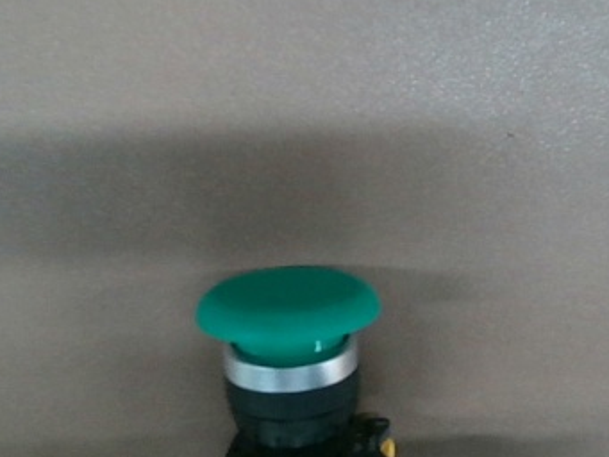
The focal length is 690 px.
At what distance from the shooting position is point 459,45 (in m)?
0.146

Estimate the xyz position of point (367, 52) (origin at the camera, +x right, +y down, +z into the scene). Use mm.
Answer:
(14, -38, 149)

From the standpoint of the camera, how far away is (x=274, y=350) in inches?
5.40

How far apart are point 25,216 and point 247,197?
0.051 meters

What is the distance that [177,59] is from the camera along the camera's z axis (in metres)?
0.154

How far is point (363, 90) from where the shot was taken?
0.492 feet

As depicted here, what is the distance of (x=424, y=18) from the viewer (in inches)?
5.75

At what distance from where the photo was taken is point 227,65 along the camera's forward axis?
153 millimetres

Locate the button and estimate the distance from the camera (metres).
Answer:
(291,438), 0.138 metres

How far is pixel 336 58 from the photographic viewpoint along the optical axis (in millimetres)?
150

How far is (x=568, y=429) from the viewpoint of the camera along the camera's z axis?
15.6cm

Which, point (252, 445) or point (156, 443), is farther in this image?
point (156, 443)

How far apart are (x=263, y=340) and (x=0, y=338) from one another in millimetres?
72

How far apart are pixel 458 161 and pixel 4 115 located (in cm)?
10.1

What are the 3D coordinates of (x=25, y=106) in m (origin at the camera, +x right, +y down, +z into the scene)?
(-0.061, -0.027, 0.159)
